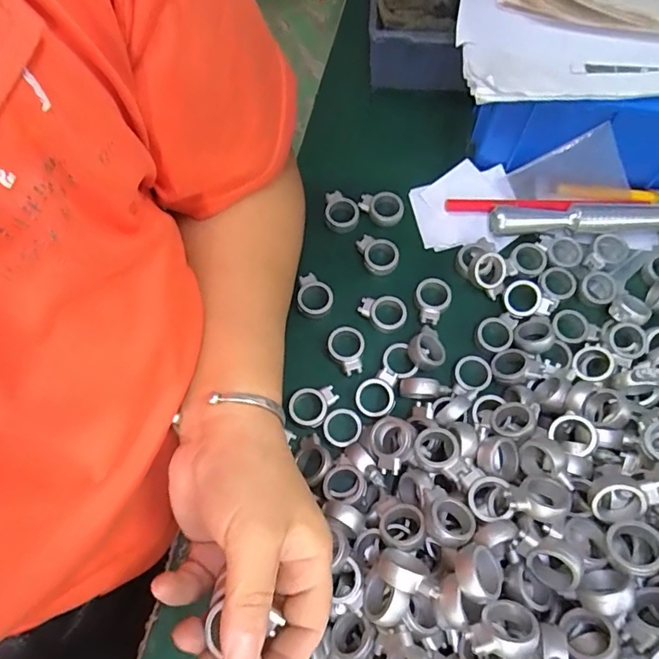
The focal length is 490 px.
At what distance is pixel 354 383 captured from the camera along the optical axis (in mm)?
337

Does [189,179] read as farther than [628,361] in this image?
No

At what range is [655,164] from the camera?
0.37m

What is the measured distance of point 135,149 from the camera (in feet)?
0.64

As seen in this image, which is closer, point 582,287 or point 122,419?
point 122,419

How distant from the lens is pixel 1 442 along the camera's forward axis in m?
0.19

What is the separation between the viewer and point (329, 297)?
359mm

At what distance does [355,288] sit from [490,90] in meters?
0.15

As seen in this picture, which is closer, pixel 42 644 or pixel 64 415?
pixel 64 415

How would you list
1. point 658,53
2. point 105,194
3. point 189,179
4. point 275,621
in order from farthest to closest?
point 658,53
point 189,179
point 275,621
point 105,194

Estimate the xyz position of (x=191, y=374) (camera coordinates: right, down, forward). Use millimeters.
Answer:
(-69, 24, 244)

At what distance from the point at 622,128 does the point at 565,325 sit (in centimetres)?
13.7

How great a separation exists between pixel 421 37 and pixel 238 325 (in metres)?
0.28

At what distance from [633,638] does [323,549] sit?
0.15 meters

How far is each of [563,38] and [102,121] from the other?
310 mm

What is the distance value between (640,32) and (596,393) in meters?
0.24

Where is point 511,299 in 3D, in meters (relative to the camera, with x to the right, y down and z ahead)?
(0.130, -0.019, 0.349)

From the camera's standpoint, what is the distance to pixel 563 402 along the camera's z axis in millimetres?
300

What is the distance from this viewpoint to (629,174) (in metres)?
0.38

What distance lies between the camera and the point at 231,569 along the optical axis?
19.1cm

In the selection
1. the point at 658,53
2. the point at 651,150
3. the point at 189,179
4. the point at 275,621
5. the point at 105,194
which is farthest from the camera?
the point at 651,150

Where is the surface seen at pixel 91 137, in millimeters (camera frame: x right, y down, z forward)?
(-80, -63, 175)

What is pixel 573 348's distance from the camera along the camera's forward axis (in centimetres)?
33.7
